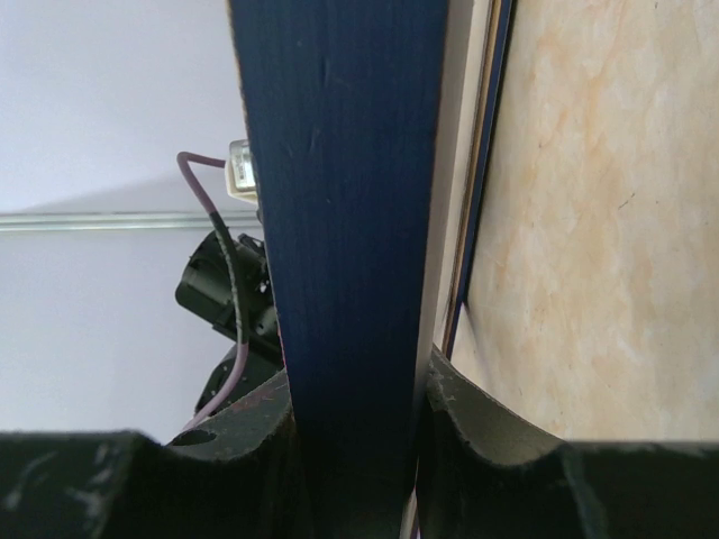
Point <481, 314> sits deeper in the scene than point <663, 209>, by 10.0 inches.
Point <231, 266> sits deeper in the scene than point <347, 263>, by 13.3 inches.
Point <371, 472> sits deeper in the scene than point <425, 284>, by 0.9 inches.
